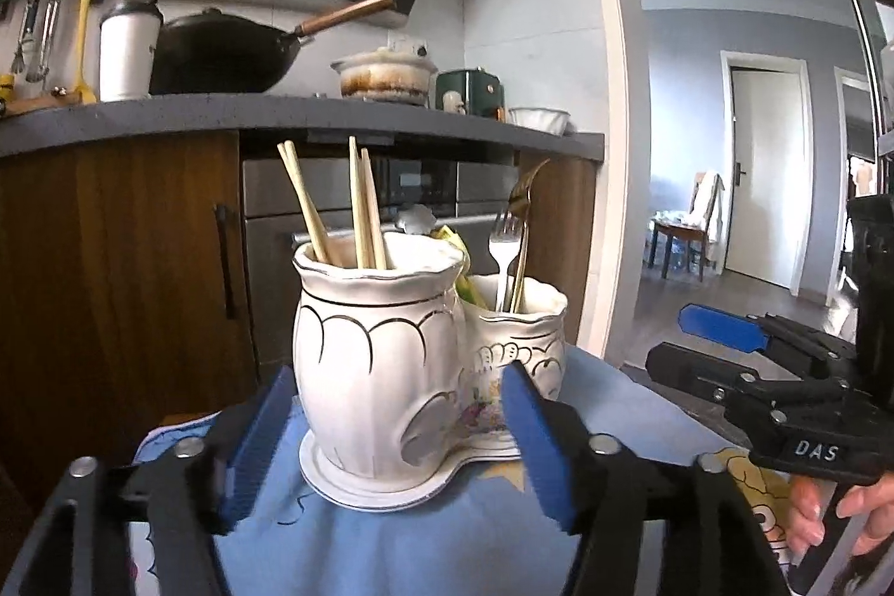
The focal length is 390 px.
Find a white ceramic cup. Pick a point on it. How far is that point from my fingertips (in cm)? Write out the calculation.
Where the fingertips would meet: at (392, 375), depth: about 13.1 cm
White ceramic cup: at (375, 336), depth: about 16.5 cm
Ahead = object depth - fingertip depth = 16.5 - 13.1 = 3.4 cm
Right of the fingertips: about -0.7 cm
Down from the fingertips: about -0.8 cm
Straight-line distance = sqrt(ahead^2 + right^2 + down^2) = sqrt(3.4^2 + (-0.7)^2 + (-0.8)^2) = 3.6 cm
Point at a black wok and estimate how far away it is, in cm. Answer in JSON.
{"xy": [213, 50], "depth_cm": 53.3}
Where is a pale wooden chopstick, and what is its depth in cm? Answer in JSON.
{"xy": [371, 213], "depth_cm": 22.7}
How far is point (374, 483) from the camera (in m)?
0.196
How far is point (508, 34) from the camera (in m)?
1.192
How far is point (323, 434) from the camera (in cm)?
18.8
